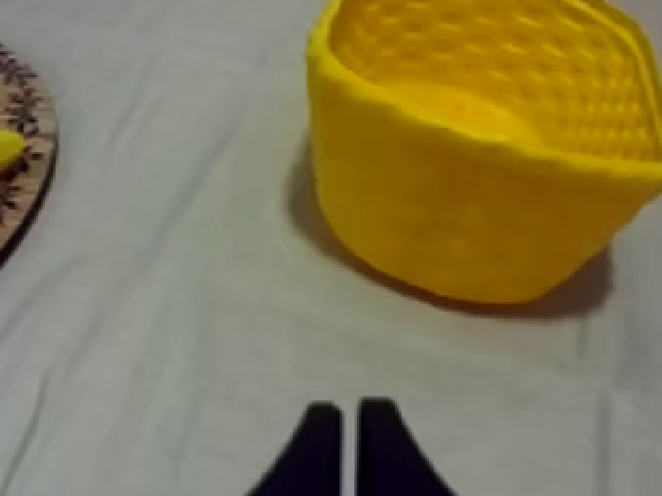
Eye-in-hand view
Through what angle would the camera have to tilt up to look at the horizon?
45 degrees
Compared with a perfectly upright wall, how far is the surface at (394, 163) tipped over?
11 degrees
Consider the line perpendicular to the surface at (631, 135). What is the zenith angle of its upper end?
81 degrees
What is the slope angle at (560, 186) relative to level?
82 degrees
